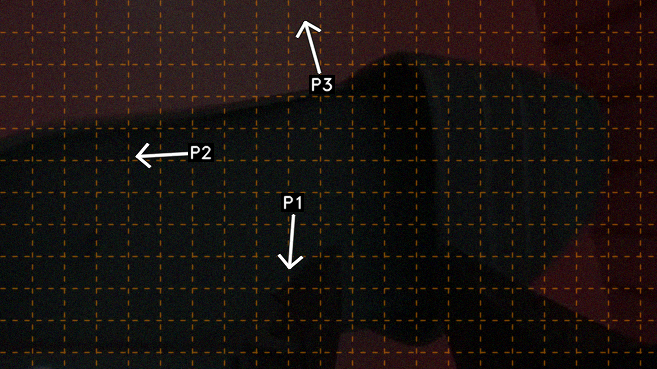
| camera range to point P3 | 15.3 centimeters |
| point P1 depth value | 14.7 centimeters |
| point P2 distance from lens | 13.4 centimeters |
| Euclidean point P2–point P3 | 7.8 centimeters |
